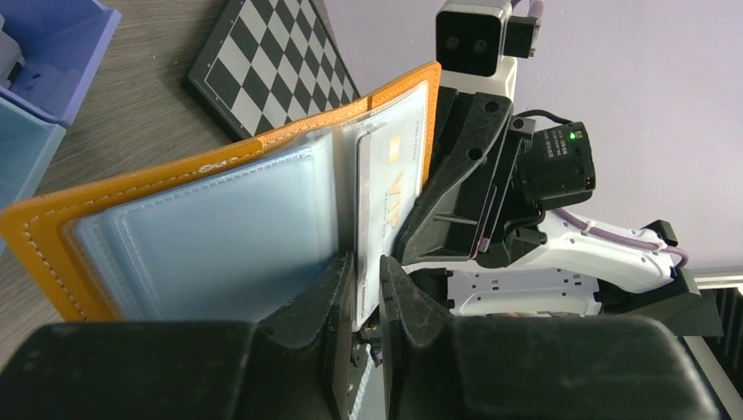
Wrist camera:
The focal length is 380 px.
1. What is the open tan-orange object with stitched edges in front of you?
It looks like an open wallet or card holder.
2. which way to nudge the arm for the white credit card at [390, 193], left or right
Right.
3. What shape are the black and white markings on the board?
They are squares arranged in a checkerboard grid.
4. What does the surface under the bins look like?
Grey-brown, like wood grain
